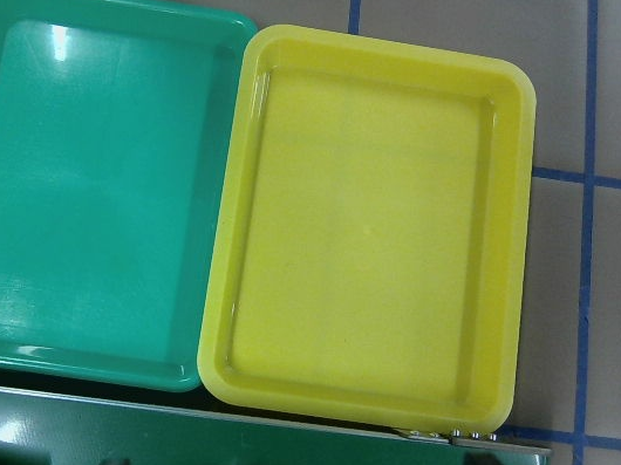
Operator: At what distance from the camera does the yellow tray appear, in m? Roughly is fine.
Robot: 0.48
Operator: Please work out how wide the yellow tray is. Use m. Roughly is fine.
Robot: 0.26
